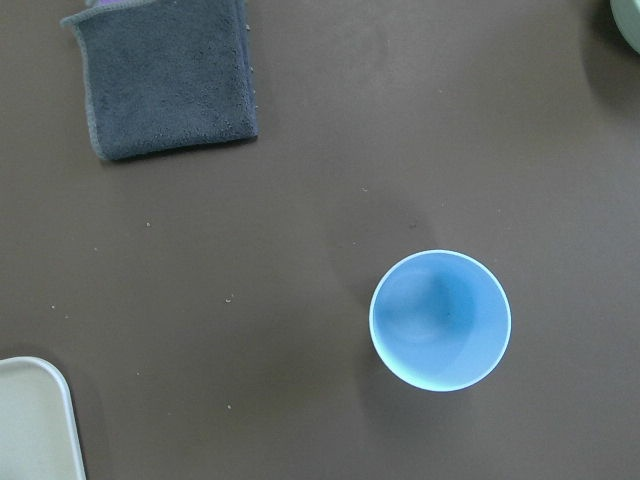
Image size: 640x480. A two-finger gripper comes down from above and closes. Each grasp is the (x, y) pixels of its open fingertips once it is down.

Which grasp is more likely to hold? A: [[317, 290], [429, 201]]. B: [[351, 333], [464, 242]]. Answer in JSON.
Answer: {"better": "B", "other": "slips"}

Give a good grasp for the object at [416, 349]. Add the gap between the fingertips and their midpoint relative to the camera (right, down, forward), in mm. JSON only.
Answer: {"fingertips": [[390, 377], [469, 251]], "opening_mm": 90, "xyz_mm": [66, 46, 280]}

